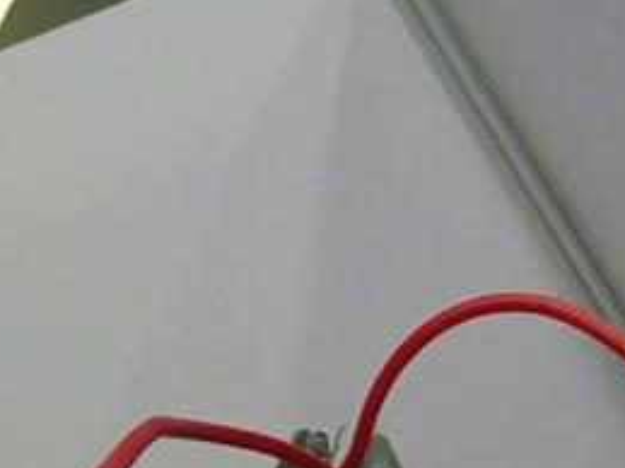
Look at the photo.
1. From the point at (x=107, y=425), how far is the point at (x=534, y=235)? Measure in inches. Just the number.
20.2
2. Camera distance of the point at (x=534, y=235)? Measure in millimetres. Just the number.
1089
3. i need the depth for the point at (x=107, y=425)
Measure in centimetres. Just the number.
78.7
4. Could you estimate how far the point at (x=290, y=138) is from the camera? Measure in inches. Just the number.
38.1
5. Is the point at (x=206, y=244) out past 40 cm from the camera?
Yes.
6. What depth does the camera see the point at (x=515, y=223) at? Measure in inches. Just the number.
42.4
